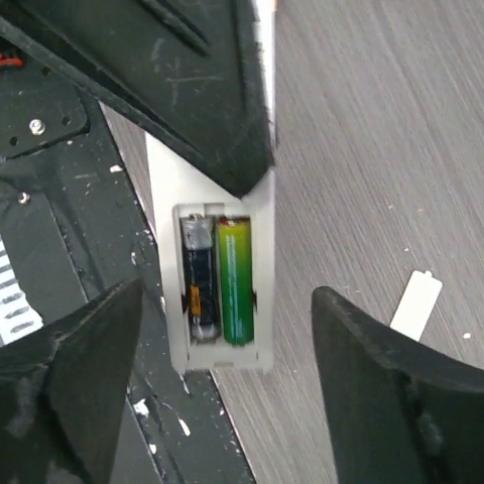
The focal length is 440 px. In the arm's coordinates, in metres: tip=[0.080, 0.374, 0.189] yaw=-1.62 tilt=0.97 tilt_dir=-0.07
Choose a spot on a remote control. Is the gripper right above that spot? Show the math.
Remote control: pixel (217, 192)
Where the gripper would land: (224, 292)
Offset right in the image ≈ -0.002 m
Offset up in the image ≈ 0.029 m
Image right, in the arm's axes = (cos(yaw), sin(yaw)) = (cos(-1.62), sin(-1.62)) = (-0.049, -0.999)
Image up, in the arm's axes = (-sin(yaw), cos(yaw)) = (0.999, -0.049)
Move = offset right × image right + offset up × image up = -0.002 × (-0.049, -0.999) + 0.029 × (0.999, -0.049) = (0.029, 0.001) m
Goal = tip + move = (0.080, 0.374) + (0.029, 0.001) = (0.109, 0.375) m
Distance to move = √(0.029² + 0.001²) = 0.029 m
Lined up (within 0.02 m)? 0.029 ≥ 0.02, so no
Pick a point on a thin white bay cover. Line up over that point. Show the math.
Thin white bay cover: pixel (416, 305)
Where the gripper would land: (224, 292)
Offset right in the image ≈ 0.147 m
Offset up in the image ≈ -0.013 m
Image right, in the arm's axes = (cos(yaw), sin(yaw)) = (cos(-1.62), sin(-1.62)) = (-0.049, -0.999)
Image up, in the arm's axes = (-sin(yaw), cos(yaw)) = (0.999, -0.049)
Move = offset right × image right + offset up × image up = 0.147 × (-0.049, -0.999) + (-0.013) × (0.999, -0.049) = (-0.020, -0.146) m
Goal = tip + move = (0.080, 0.374) + (-0.020, -0.146) = (0.060, 0.228) m
Distance to move = √((-0.020)² + (-0.146)²) = 0.147 m
Lined up before moving (within 0.02 m)? 0.147 ≥ 0.02, so no
